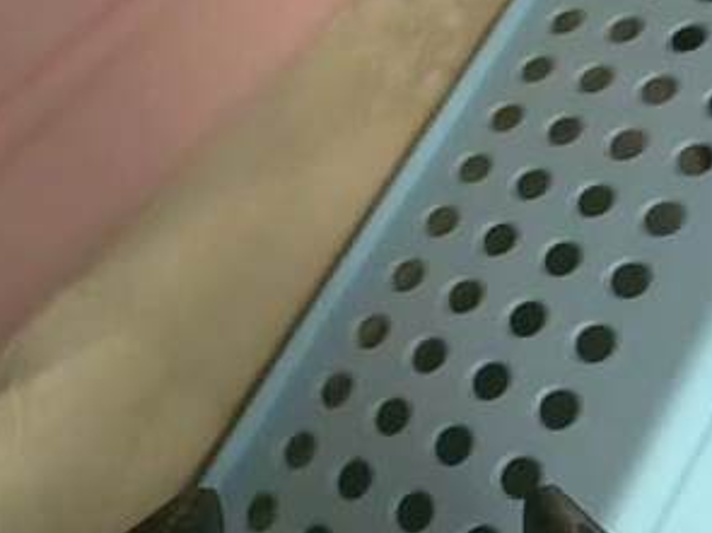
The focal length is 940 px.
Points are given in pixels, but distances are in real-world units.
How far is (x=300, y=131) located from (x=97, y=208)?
47mm

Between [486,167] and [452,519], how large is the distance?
8.2 centimetres

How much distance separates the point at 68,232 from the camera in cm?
16.7

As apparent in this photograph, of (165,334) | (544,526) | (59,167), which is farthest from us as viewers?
(165,334)

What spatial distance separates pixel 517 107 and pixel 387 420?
0.080 m

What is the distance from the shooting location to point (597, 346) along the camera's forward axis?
17.6 cm

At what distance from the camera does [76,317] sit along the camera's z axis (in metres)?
0.171

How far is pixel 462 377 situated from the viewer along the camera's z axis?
18.4cm

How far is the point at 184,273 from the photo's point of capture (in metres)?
0.186

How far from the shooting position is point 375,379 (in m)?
0.194

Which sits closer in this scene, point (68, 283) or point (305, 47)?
point (68, 283)

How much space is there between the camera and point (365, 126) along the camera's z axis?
21.1cm

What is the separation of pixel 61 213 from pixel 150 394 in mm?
42

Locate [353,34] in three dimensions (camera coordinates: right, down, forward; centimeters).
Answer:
(0.0, -4.8, 20.2)

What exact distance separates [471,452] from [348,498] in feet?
0.087

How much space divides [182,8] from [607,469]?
11.2cm

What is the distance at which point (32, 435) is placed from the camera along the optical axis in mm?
170

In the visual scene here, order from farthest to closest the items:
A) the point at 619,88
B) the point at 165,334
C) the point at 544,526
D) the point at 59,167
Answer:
the point at 619,88
the point at 165,334
the point at 59,167
the point at 544,526

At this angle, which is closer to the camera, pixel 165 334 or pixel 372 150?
pixel 165 334

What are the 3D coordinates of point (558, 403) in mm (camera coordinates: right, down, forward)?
(38, 26, 172)

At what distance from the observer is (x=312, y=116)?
7.85 inches

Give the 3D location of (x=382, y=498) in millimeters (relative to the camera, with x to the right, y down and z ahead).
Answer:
(5, 45, 180)
